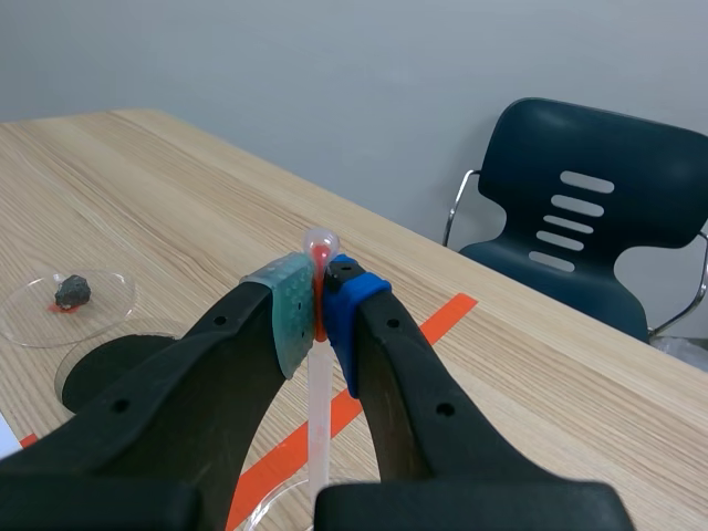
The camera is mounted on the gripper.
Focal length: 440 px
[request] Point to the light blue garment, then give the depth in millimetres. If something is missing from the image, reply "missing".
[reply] missing
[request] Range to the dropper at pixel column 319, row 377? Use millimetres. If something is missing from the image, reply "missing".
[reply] ~143 millimetres.
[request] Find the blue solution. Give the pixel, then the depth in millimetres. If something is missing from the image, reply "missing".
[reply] missing
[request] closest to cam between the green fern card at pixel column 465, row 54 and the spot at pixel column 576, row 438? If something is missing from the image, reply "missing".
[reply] missing
